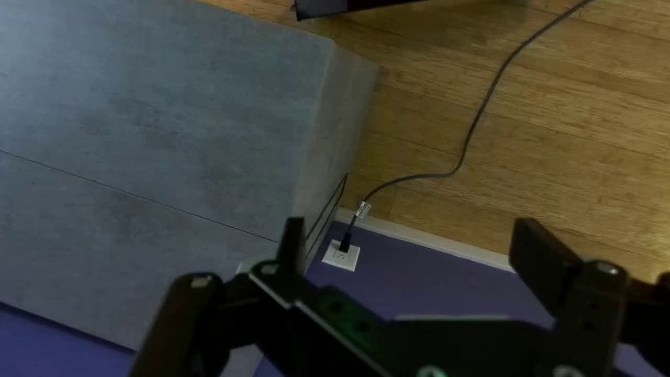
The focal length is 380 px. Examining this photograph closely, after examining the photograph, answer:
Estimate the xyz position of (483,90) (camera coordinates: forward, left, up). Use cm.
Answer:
(106.8, -40.6, 27.6)

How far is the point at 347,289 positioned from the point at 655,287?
0.722 meters

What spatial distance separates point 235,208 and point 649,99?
114.4 cm

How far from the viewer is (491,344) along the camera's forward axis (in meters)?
0.088

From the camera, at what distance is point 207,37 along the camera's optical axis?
0.371 meters

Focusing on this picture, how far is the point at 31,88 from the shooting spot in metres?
0.419

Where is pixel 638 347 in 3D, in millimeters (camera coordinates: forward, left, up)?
(117, -91, -48)

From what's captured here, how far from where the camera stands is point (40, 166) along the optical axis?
17.62 inches

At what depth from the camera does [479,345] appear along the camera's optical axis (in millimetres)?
87

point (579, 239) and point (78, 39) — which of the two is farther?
point (579, 239)

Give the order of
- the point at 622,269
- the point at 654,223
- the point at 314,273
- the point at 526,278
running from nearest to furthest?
the point at 622,269, the point at 526,278, the point at 314,273, the point at 654,223

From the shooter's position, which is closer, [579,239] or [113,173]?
[113,173]

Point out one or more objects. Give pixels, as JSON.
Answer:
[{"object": "plugged-in black cord", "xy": [476, 118]}]

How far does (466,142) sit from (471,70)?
20.0cm

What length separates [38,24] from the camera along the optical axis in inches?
15.58

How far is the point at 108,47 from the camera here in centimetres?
39.1

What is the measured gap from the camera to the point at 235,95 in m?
0.386

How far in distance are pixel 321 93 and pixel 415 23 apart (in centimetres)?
78.6
